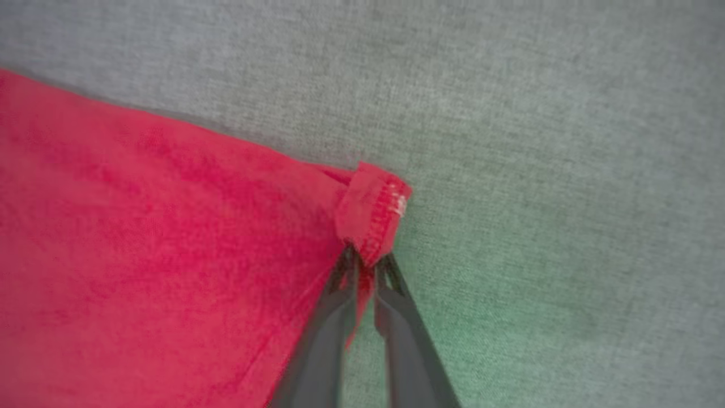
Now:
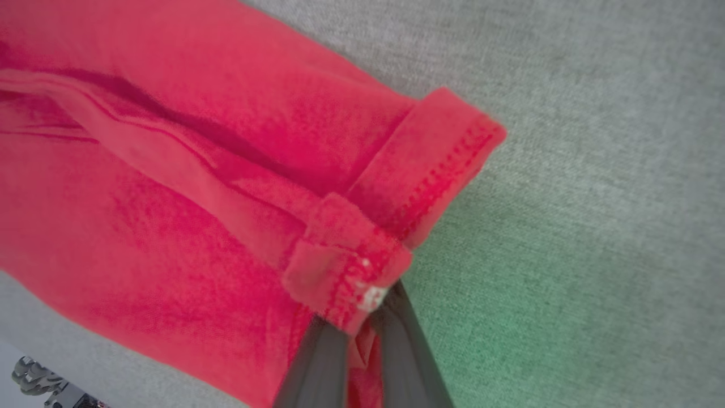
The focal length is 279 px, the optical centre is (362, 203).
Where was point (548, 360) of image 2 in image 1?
out of view
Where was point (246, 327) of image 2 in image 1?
out of view
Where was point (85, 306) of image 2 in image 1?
out of view
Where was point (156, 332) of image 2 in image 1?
out of view
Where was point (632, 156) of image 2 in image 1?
out of view
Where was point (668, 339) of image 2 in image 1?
out of view
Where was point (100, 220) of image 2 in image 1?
out of view
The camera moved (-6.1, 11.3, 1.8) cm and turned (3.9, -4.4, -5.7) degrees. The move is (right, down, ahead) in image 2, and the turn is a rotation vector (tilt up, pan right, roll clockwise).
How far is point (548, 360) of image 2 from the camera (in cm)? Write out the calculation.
In image 1: out of view, so can't triangulate
Depth by eye ≈ 9.1 cm
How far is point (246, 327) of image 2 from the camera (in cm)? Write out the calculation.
In image 1: out of view, so can't triangulate
Depth by eye ≈ 10.2 cm
